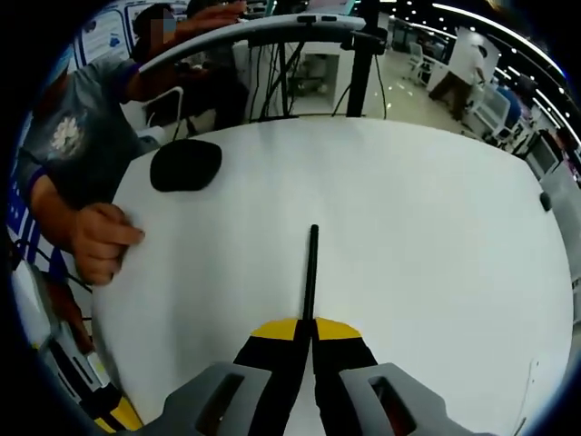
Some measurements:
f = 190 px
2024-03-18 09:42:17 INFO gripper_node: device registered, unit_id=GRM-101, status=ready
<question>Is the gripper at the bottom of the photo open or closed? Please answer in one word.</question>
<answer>Closed</answer>
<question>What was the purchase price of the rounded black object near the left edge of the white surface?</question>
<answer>The price of that object cannot be determined from the photo.</answer>
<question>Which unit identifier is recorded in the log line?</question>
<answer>The recorded unit identifier is GRM-101.</answer>
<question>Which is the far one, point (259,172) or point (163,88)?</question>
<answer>point (163,88)</answer>
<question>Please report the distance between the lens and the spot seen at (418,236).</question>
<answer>15.1 cm</answer>
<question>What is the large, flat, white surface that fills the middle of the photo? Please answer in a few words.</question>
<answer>A white tabletop</answer>
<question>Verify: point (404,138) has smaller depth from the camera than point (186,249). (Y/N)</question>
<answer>N</answer>
